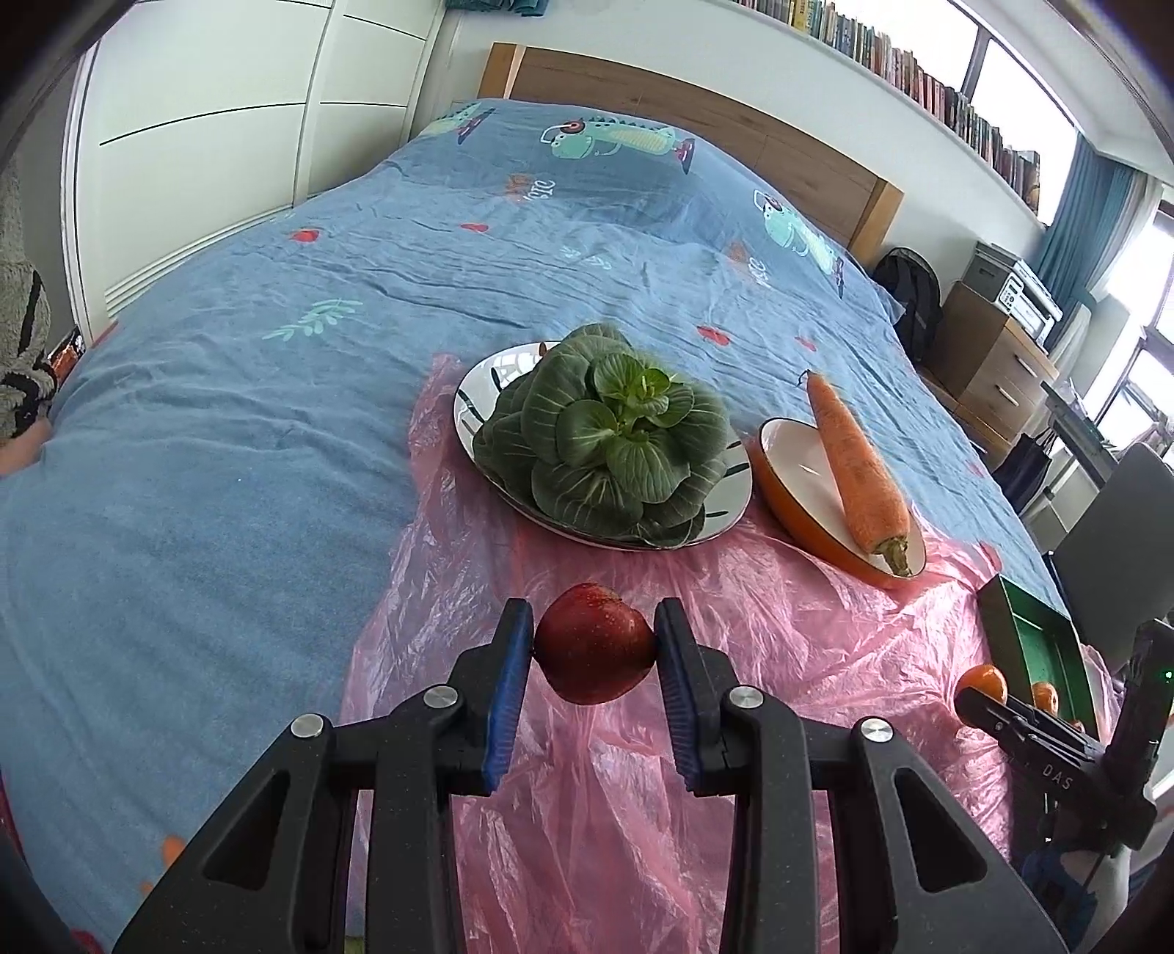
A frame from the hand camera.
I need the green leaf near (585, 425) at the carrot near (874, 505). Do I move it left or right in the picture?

right

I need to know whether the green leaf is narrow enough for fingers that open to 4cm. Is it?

yes

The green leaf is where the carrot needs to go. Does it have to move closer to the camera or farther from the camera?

closer

